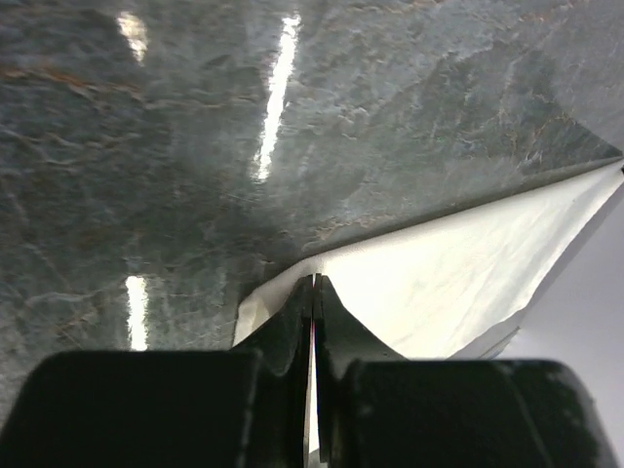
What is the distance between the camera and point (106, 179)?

3 in

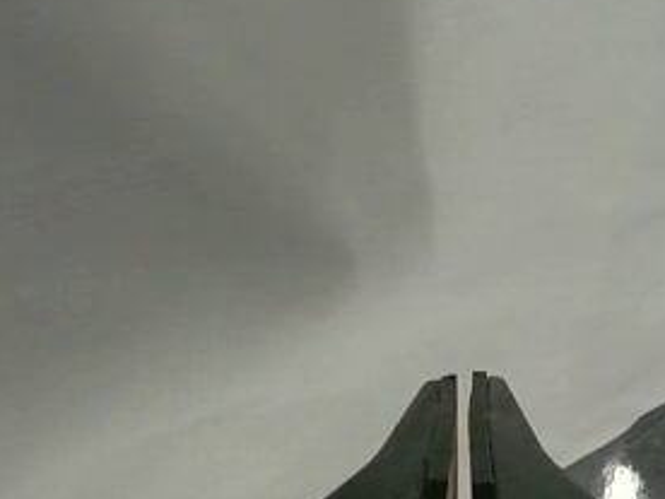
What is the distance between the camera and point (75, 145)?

5 in

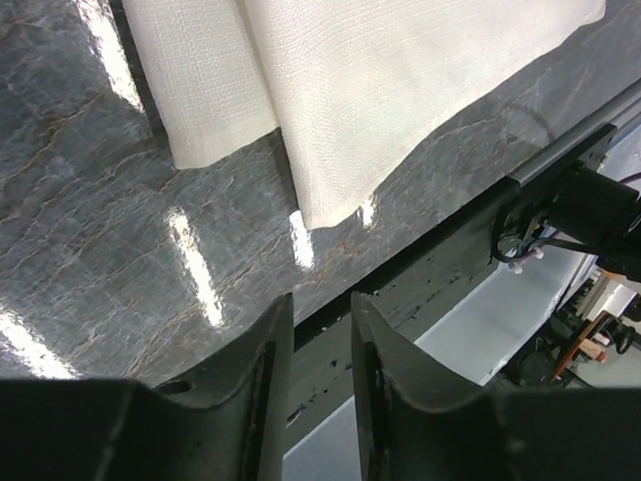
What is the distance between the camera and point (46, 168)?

5 in

